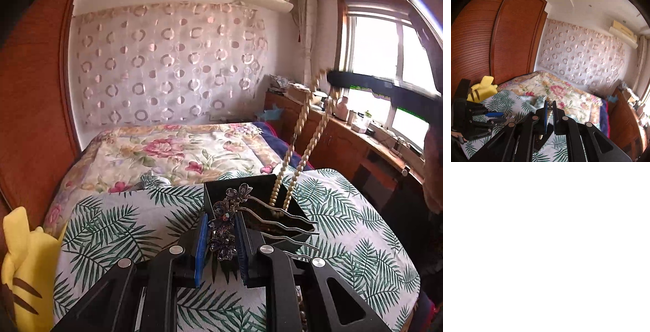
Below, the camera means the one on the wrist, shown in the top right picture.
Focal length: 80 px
depth check: the surface at [562, 76] vs the surface at [509, 92], which is farther
A) the surface at [562, 76]
B) the surface at [509, 92]

A

How far is the surface at [529, 61] from me, looking through this camera?
A) 3.904 meters
B) 1.299 meters
C) 2.252 meters
D) 6.769 meters

B

Is it the surface at [584, 98] or the surface at [514, 119] that's farther from the camera?
A) the surface at [584, 98]
B) the surface at [514, 119]

A

The surface at [550, 112] closer than the surface at [558, 47]?
A) Yes
B) No

A

Judging from the image, how far is the surface at [562, 76] from the surface at [558, 47]?
A) 0.507 meters
B) 0.810 meters
C) 0.317 meters

B

The surface at [529, 61] and the surface at [584, 98]: distance?
A) 1.737 meters
B) 0.728 meters
C) 1.125 meters
D) 2.683 meters

C

I'm wondering how far the surface at [550, 112] is from the surface at [509, 92].
A) 0.426 meters
B) 0.699 meters

A

